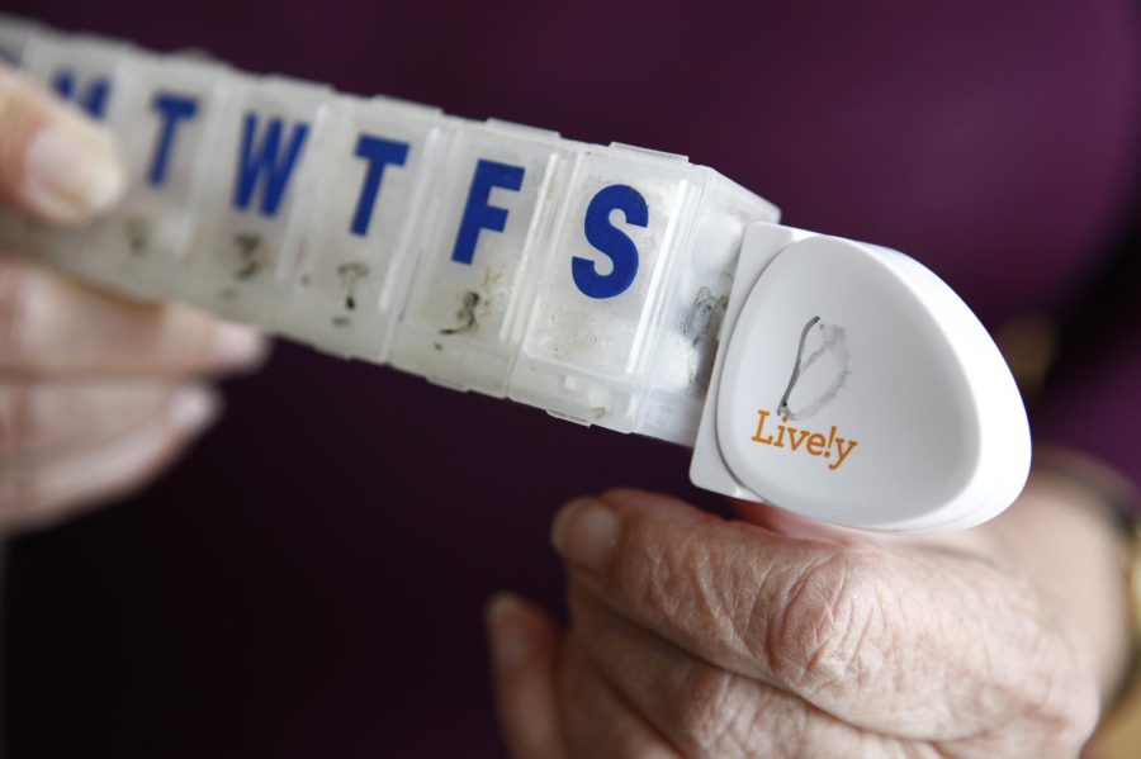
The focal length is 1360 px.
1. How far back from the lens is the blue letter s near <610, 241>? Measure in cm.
19.9 centimeters
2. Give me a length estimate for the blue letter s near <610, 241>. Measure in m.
0.017 meters
